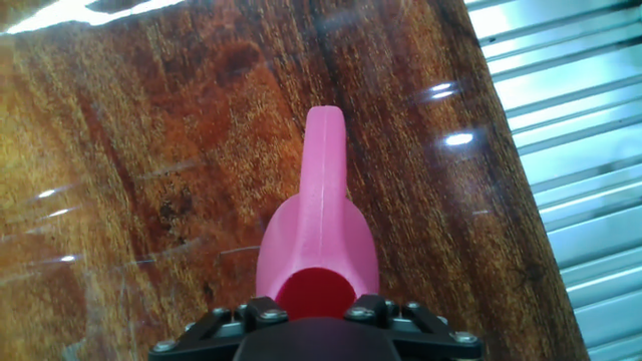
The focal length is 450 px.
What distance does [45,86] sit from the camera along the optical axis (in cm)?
46.2

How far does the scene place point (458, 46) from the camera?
471 mm

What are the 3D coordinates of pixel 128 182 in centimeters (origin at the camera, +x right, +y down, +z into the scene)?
(-19.3, 0.6, 45.1)

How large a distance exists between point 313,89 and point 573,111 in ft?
0.877

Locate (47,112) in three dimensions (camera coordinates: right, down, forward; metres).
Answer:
(-0.278, -0.064, 0.458)

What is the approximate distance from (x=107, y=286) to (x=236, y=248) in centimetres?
12.7

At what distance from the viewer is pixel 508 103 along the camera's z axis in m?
0.467

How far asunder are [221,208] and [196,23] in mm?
193

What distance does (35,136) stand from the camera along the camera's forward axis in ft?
1.494

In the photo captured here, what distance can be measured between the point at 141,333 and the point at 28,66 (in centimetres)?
29.3

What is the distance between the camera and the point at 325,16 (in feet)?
1.551

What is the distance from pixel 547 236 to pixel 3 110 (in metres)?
0.560

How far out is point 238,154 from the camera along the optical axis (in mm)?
455

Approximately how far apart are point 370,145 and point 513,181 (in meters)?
0.147

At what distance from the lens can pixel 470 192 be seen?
17.94 inches

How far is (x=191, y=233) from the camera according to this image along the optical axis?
0.446 metres

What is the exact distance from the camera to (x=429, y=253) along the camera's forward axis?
44.9cm

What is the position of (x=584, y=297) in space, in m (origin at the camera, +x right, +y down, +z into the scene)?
(0.256, 0.119, 0.449)
